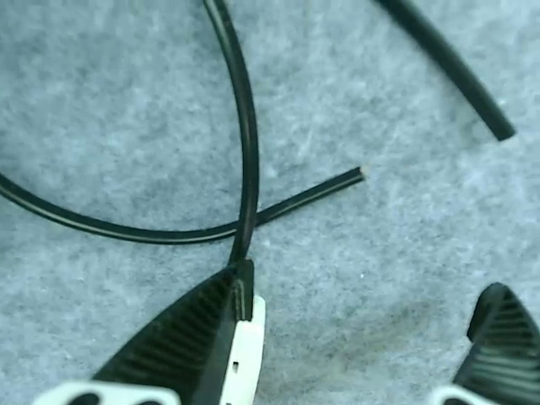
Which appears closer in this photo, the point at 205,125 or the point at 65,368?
the point at 205,125

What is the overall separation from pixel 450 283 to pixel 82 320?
0.454ft

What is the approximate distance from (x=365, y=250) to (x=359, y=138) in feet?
0.130

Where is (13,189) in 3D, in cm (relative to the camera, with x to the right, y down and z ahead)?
(-8.6, -0.4, 12.2)

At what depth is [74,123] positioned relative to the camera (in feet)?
0.377

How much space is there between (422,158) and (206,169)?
68 millimetres

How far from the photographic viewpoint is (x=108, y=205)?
4.96 inches

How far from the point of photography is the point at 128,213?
0.127m

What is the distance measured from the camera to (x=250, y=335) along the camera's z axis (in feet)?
0.446

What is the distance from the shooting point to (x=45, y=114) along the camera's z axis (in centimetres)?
11.4

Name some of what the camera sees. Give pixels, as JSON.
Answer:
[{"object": "black cord", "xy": [247, 126]}]

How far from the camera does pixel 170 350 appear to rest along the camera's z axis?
85 millimetres

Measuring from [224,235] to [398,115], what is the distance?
6.7 centimetres

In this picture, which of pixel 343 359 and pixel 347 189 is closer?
pixel 347 189

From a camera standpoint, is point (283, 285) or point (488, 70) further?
point (283, 285)

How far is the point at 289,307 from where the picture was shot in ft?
0.468

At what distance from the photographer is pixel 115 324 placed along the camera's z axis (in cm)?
14.7

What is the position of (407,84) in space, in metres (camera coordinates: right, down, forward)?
(0.036, -0.034, 0.110)
